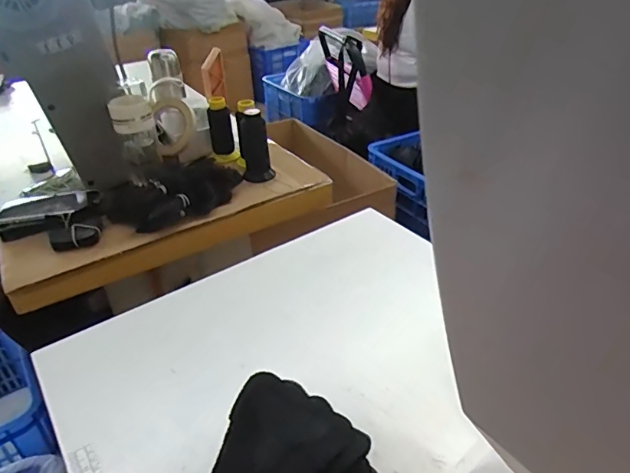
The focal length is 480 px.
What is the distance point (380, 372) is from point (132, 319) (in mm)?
312

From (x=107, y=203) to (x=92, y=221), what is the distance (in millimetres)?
46

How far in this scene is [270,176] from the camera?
0.873 metres

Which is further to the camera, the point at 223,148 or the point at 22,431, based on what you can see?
the point at 223,148

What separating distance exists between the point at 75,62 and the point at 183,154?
0.876 ft

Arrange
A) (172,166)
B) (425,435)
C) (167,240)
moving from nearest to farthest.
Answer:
(425,435) → (167,240) → (172,166)

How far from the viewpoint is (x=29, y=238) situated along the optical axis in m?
0.709

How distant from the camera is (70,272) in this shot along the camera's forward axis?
2.171 ft

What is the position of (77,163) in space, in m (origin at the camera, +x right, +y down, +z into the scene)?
(-0.413, -0.126, 0.816)

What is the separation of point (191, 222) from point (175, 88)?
0.359 meters

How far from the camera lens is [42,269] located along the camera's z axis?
65.4 centimetres

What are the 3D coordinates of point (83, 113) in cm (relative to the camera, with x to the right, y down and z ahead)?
(-36.3, -19.3, 73.9)

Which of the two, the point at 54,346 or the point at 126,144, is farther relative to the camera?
the point at 126,144

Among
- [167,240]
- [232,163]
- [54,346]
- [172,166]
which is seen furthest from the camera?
[232,163]

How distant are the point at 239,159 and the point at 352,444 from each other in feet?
2.152

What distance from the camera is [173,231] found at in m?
0.731

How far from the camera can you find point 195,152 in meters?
0.918

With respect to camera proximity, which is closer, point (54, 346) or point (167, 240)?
point (54, 346)

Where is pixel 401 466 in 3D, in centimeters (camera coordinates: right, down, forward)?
(7.8, 21.0, 43.5)

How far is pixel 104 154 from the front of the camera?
2.572 ft

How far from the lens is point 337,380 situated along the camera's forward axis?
0.550m

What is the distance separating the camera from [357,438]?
389mm

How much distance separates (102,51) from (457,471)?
671 millimetres
